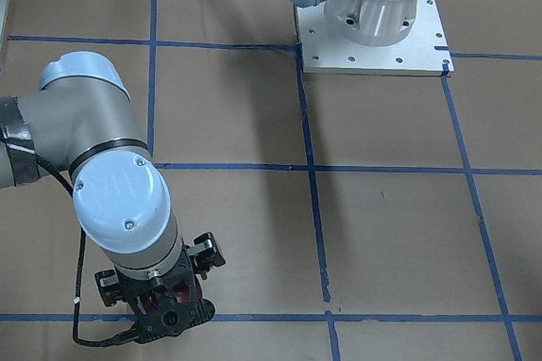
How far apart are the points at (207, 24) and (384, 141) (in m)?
0.361
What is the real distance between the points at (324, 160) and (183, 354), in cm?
36.7
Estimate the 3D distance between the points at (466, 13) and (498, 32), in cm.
6.3
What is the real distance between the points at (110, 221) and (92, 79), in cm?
14.5
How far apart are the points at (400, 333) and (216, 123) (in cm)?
41.0
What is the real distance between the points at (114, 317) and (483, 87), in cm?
71.5
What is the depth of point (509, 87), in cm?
108.6
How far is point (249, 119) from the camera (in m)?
1.025
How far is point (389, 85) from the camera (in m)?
1.077
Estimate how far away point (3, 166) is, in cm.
56.7
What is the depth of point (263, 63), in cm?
108.6
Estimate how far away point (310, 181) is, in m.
0.975
